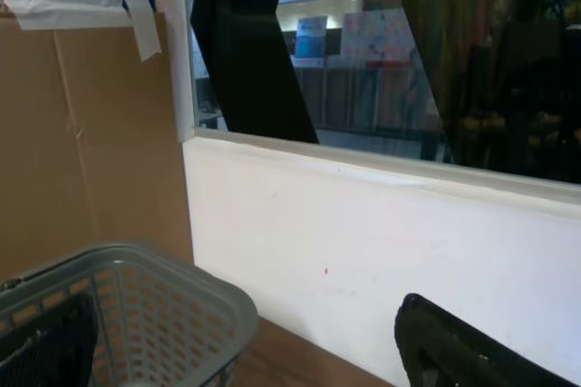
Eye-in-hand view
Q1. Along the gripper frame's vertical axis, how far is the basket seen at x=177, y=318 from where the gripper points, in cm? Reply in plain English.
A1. The up/down move of the end effector in its own frame that lines it up with the basket seen at x=177, y=318 is 29.8 cm down.

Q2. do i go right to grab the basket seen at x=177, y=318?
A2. Nope.

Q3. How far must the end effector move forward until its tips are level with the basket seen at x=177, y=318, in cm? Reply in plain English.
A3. In the gripper's forward direction, the gap from the tips to the basket seen at x=177, y=318 measures 28.6 cm.

